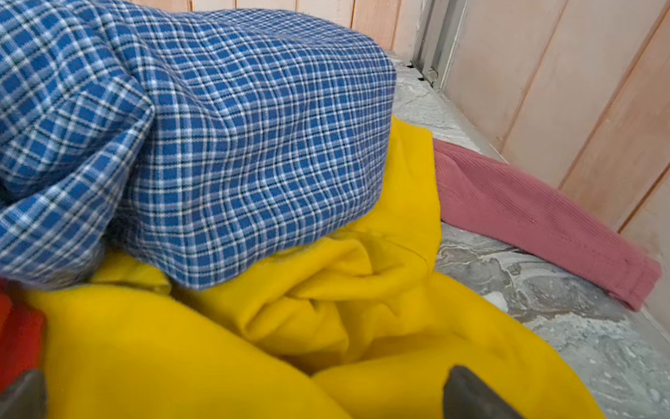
Can you tell me which is farther away, the surface at column 330, row 48 or the surface at column 290, row 345?
[A] the surface at column 330, row 48 [B] the surface at column 290, row 345
Answer: [A] the surface at column 330, row 48
How far is the surface at column 201, row 225 from the surface at column 130, row 345?
[A] 0.078 m [B] 0.039 m
Answer: [B] 0.039 m
Which object, the surface at column 104, row 368 or the surface at column 591, row 386, has more distance to the camera?
[A] the surface at column 591, row 386 [B] the surface at column 104, row 368
Answer: [A] the surface at column 591, row 386
